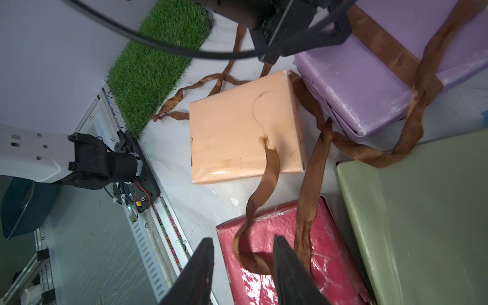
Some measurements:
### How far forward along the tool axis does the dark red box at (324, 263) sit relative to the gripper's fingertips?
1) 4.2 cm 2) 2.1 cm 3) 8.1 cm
1)

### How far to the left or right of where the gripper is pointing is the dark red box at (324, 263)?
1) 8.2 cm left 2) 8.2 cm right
2)

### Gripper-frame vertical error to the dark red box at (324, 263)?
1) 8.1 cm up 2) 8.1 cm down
2)

